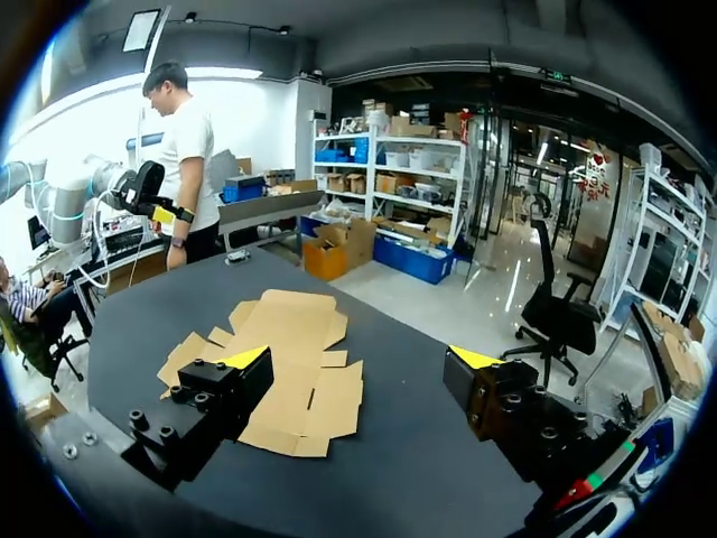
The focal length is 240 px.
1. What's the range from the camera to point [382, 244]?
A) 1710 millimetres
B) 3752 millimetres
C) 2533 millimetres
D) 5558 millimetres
C
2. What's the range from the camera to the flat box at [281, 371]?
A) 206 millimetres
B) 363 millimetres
B
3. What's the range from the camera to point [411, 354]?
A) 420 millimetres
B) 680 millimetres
A
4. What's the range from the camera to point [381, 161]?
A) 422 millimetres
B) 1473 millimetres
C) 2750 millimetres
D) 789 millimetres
C
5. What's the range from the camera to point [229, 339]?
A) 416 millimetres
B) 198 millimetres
A
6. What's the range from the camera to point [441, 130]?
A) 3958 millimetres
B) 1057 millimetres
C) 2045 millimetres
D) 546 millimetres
C
